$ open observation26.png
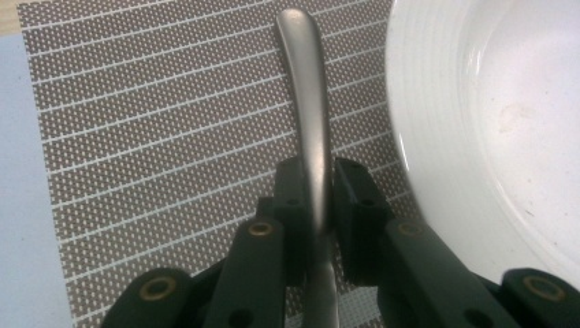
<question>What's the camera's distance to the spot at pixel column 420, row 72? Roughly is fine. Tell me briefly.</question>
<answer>It's about 0.09 meters away.</answer>
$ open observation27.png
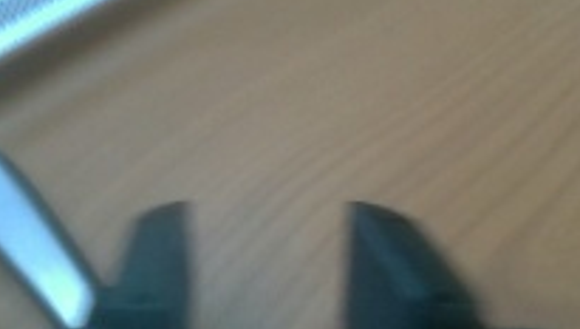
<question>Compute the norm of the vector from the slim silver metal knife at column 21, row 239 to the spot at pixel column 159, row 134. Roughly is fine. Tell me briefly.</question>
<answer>Approximately 0.04 meters.</answer>
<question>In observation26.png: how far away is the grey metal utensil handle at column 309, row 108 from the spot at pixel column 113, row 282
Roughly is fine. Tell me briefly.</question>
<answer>The distance is about 0.09 meters.</answer>
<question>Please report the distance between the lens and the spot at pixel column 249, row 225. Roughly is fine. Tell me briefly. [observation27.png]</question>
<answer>About 0.14 meters.</answer>
